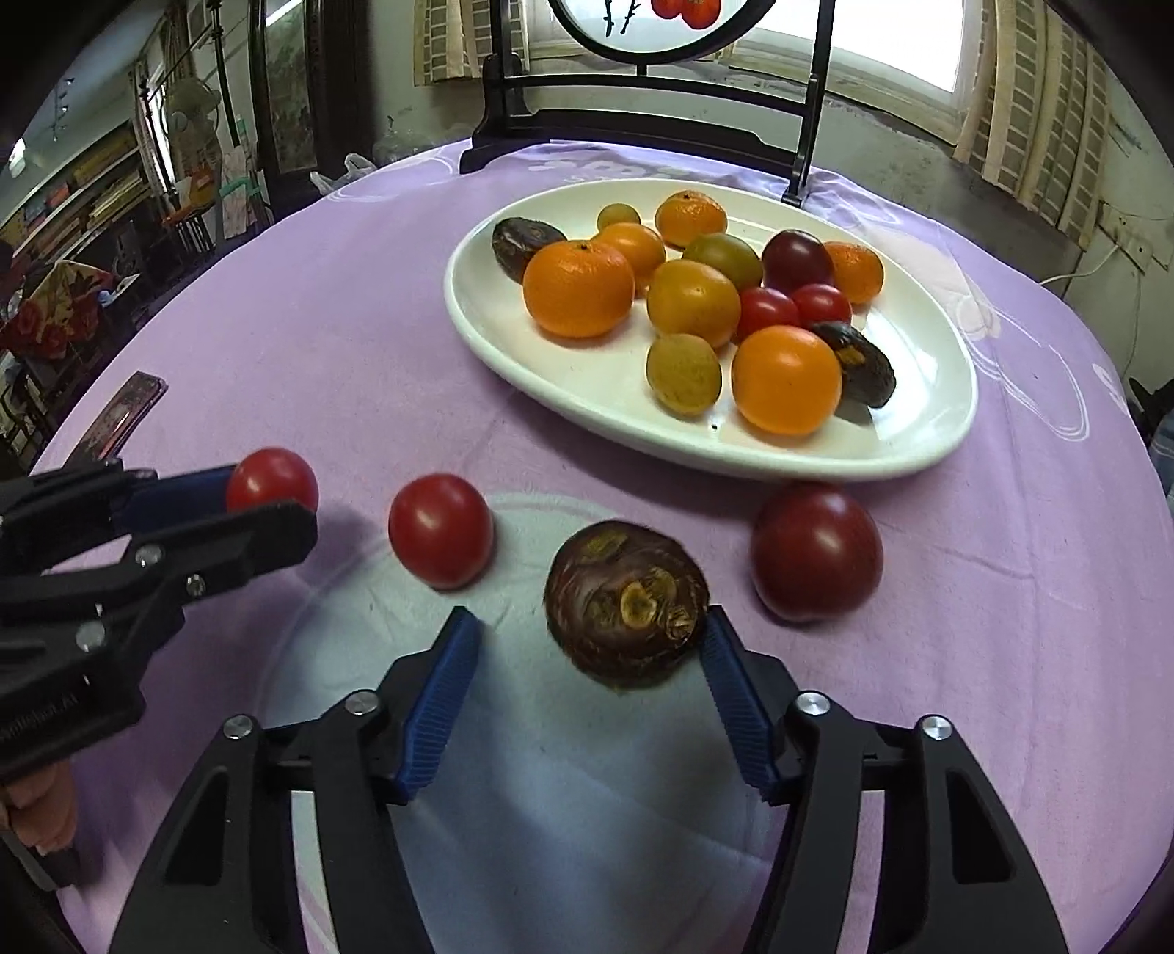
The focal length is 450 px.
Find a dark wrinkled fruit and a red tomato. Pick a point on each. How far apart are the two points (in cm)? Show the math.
Dark wrinkled fruit: pixel (625, 597), depth ≈ 10.8 cm
Red tomato: pixel (438, 521), depth ≈ 11.6 cm
Difference in the image plane ≈ 5.2 cm
Depth difference = 11.6 - 10.8 = 0.8 cm
Total distance = sqrt(difference in the image plane^2 + depth difference^2) = sqrt(5.2^2 + 0.8^2) = 5.3 cm
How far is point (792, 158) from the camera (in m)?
0.299
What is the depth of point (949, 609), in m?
0.121
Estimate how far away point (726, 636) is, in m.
0.098
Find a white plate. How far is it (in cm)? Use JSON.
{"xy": [596, 385], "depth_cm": 16.6}
